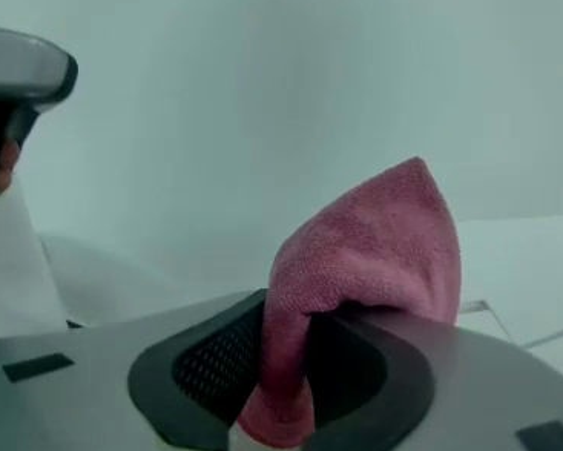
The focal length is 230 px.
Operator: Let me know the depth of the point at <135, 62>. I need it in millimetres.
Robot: About 273 mm.
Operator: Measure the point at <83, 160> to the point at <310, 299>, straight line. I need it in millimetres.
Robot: About 485 mm.
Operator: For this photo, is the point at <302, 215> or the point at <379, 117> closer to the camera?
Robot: The point at <379, 117>.
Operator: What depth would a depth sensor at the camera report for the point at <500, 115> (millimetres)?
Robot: About 264 mm.
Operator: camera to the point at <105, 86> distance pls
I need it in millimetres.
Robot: About 291 mm.
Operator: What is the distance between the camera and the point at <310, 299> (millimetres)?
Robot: About 91 mm.
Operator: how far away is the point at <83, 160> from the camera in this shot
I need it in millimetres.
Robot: About 350 mm.
